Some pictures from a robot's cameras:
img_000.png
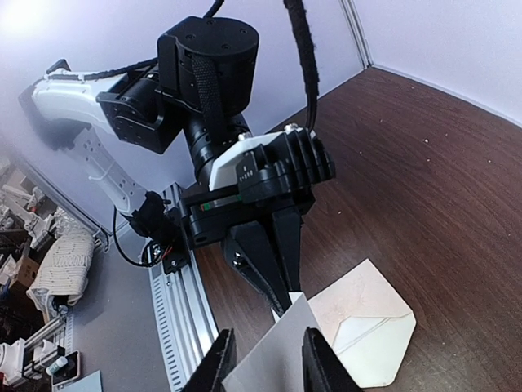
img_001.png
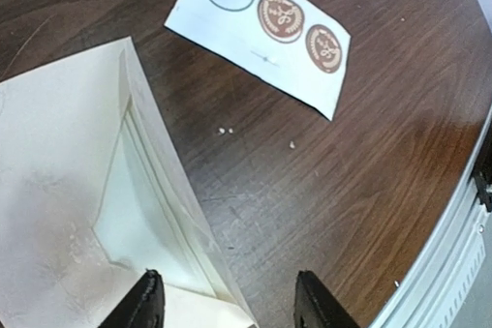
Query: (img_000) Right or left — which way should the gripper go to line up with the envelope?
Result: Right.
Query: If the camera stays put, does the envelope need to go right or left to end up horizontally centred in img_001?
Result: Right.
